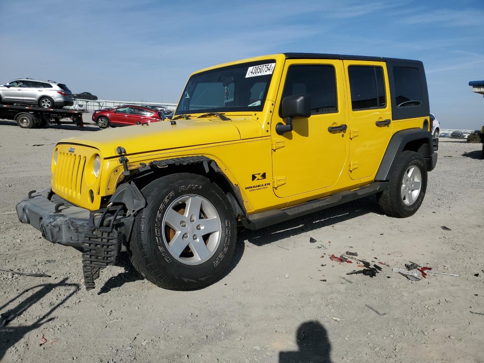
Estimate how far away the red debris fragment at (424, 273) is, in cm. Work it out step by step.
Opposite edges: (416, 268), (426, 275)
Actual span ≈ 12.6 cm
Span in the image = √((426 − 416)² + (275 − 268)²) = 12 px
Focal length ≈ 390 px
Distance = focal length × actual span ÷ span in the image = 390 × 12.6 ÷ 12 = 409.5 cm
